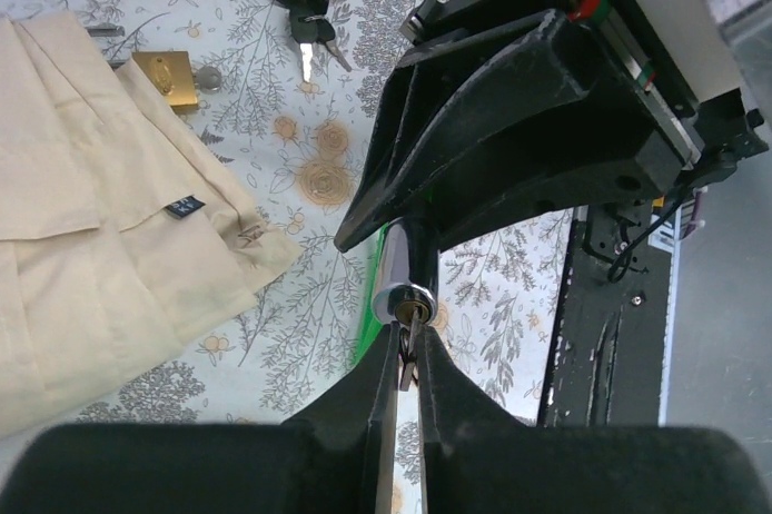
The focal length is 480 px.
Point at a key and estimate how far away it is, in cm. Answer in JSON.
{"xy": [326, 30], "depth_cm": 41.7}
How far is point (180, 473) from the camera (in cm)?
3.2
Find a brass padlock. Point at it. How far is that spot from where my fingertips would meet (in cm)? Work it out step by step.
Where the fingertips would meet: at (409, 332), depth ≈ 14.9 cm
Brass padlock: at (166, 66), depth ≈ 35.8 cm
Forward = object depth − fingertip depth = 35.8 − 14.9 = 20.9 cm
Right of the fingertips ≈ -18.7 cm
Down from the fingertips ≈ -17.4 cm
Distance = √(forward² + right² + down²) = √(20.9² + (-18.7)² + (-17.4)²) = 33.0 cm
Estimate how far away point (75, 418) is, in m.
0.30
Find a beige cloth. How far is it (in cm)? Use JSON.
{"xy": [90, 280], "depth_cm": 26.9}
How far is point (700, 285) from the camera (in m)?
0.51
